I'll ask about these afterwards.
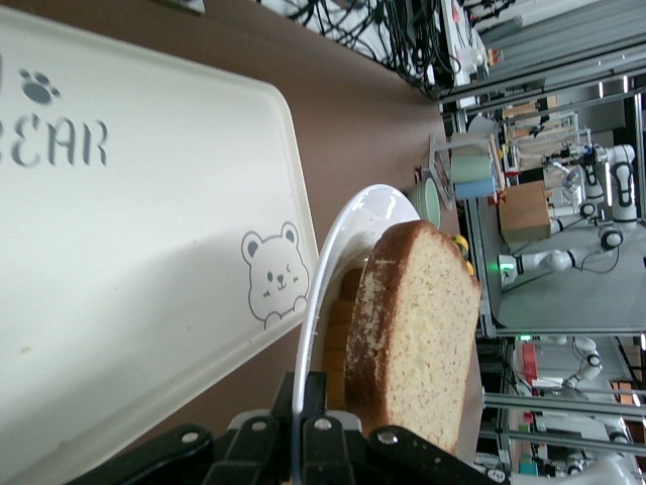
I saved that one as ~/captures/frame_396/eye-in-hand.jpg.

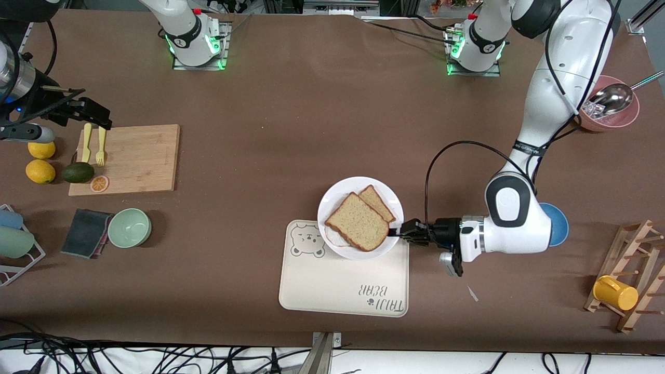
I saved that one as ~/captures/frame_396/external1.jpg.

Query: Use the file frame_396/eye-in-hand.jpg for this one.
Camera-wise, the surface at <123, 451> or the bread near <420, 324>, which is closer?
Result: the bread near <420, 324>
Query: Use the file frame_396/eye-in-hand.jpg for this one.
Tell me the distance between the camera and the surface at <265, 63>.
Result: about 45.3 centimetres
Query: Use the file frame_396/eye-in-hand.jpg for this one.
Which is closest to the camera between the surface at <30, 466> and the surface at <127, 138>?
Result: the surface at <30, 466>
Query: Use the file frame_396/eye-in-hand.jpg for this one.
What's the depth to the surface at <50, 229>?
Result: about 23.1 centimetres
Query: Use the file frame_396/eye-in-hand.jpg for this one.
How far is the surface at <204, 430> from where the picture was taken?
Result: about 11.5 centimetres
